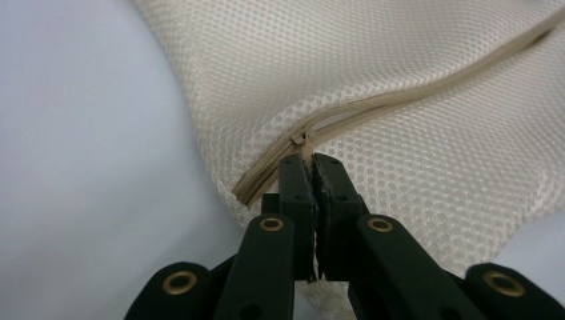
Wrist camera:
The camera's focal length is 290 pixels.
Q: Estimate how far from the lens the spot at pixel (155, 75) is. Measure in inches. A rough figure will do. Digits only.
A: 6
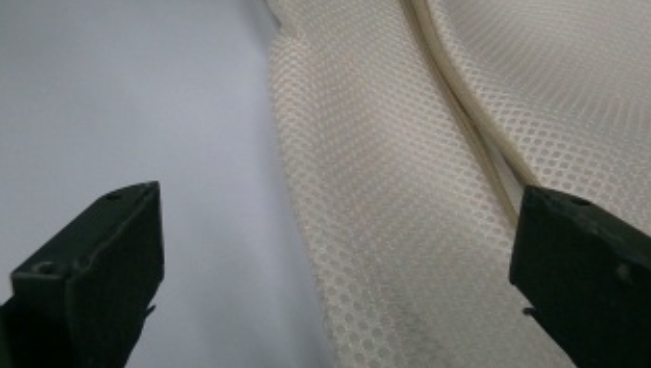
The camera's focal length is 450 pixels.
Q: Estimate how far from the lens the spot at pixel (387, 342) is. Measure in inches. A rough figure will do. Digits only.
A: 5
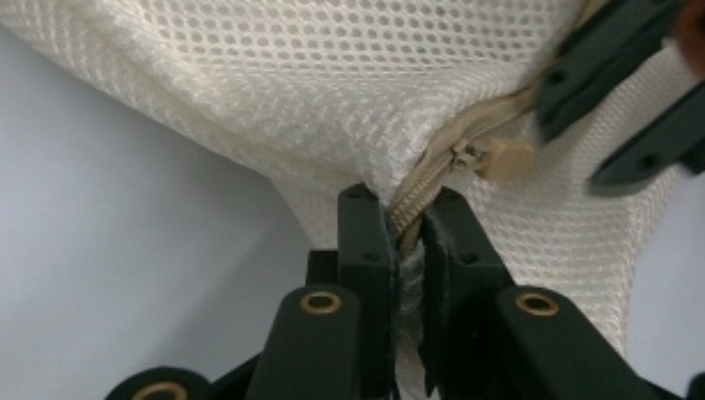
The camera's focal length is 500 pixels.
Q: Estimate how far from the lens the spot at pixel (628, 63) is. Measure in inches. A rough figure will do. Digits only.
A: 6
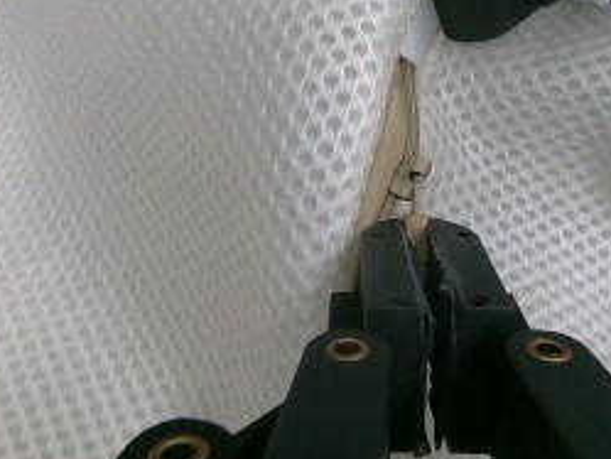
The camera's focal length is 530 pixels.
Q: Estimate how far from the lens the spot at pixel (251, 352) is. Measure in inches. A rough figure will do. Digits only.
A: 5
